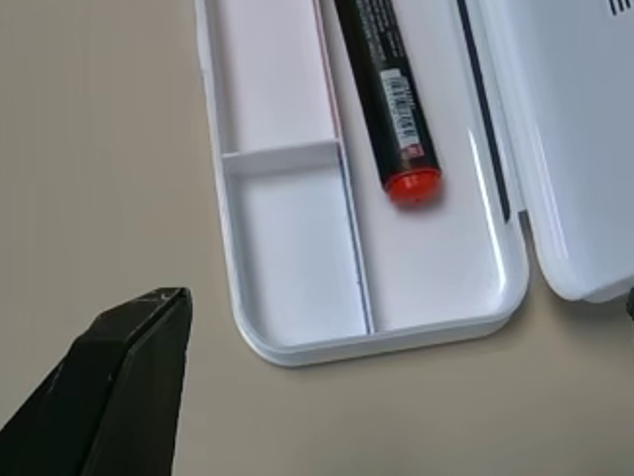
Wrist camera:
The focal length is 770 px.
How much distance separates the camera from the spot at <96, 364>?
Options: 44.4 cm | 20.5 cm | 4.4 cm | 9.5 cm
9.5 cm
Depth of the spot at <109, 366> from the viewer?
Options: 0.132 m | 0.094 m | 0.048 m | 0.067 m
0.094 m
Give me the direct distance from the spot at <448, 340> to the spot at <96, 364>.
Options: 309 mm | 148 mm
148 mm
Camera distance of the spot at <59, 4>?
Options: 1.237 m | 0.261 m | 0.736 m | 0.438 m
0.261 m
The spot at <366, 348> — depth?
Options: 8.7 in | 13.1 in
8.7 in
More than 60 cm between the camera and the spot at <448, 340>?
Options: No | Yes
No
